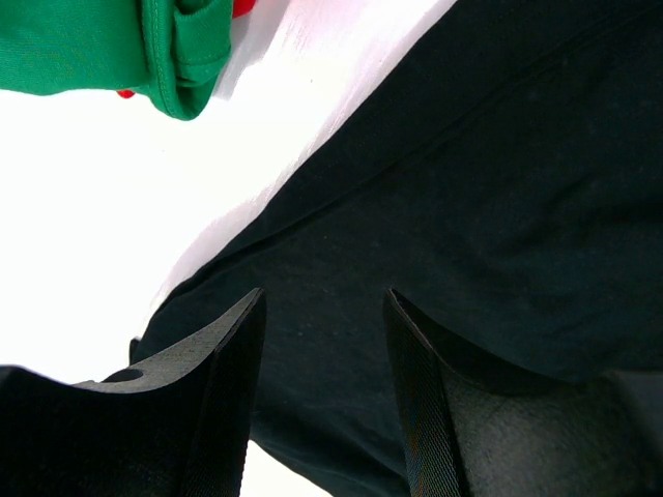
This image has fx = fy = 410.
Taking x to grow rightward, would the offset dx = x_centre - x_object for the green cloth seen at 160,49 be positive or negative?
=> positive
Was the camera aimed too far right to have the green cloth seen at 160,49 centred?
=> yes
